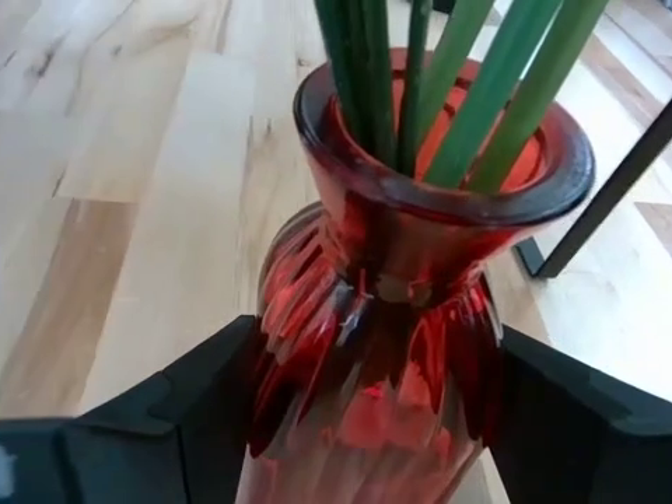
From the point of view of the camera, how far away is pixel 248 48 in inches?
12.38

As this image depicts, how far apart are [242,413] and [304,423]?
1.2 cm

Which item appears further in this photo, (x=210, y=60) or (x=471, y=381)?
(x=210, y=60)

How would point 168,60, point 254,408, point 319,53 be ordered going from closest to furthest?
1. point 254,408
2. point 168,60
3. point 319,53

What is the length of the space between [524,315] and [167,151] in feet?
0.609

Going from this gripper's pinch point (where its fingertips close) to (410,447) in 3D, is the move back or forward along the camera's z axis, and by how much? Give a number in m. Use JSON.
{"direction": "back", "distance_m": 0.028}

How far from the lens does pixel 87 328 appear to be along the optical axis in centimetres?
15.7

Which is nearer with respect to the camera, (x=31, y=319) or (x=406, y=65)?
(x=406, y=65)

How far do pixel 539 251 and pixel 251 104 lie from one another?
0.178 meters

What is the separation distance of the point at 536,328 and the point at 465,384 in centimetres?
12.5

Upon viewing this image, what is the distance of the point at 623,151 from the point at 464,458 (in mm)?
287

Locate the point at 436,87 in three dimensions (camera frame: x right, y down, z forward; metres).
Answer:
(0.016, -0.026, 0.073)

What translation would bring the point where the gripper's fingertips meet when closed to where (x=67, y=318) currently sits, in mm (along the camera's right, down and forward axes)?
(-103, 4, 48)

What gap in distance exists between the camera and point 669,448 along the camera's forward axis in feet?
0.166

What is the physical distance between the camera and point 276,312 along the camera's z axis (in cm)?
8.7

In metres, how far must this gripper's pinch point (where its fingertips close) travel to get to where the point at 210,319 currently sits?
0.079

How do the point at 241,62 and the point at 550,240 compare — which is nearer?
the point at 550,240

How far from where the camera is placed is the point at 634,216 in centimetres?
25.3

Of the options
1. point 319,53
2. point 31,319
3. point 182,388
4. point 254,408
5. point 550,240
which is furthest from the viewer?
point 319,53

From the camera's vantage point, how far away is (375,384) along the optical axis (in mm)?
76

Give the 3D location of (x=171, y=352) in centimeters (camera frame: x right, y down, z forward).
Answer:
(-5.8, 3.5, 15.6)

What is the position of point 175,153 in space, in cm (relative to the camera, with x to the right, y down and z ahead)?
(-8.1, -5.0, 22.8)

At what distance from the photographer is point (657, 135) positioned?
0.149 m

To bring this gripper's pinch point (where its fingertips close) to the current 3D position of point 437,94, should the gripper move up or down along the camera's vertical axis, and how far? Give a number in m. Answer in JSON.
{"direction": "up", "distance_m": 0.045}

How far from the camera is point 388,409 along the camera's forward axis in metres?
0.078

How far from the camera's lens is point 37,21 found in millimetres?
295

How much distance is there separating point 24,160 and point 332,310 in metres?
0.202
